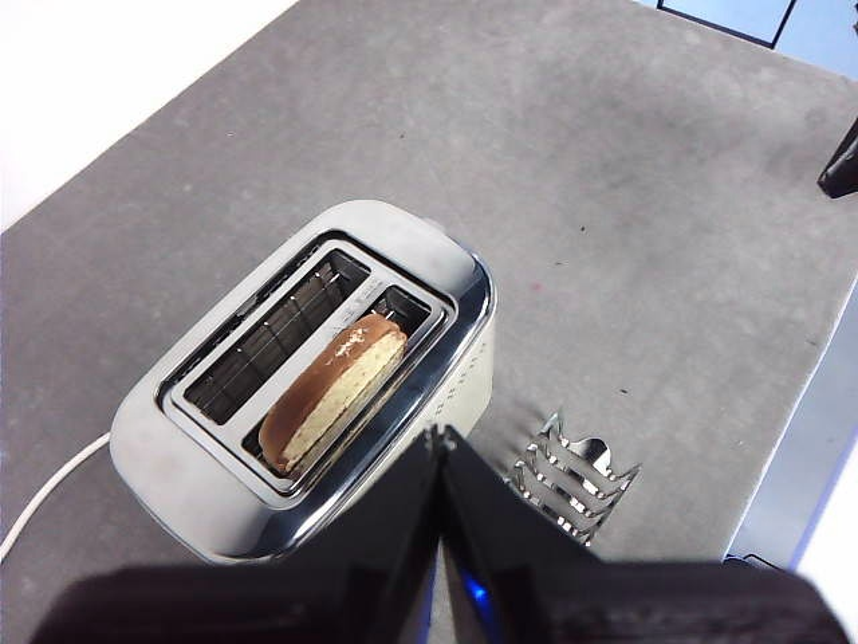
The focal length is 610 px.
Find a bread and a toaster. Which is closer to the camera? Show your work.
Bread: at (365, 352), depth ~ 32.5 cm
Toaster: at (185, 450), depth ~ 35.9 cm
Depths: 32.5 < 35.9
Closer to the camera: bread
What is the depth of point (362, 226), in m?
0.43
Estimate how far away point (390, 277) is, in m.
0.41
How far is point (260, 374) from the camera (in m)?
0.43
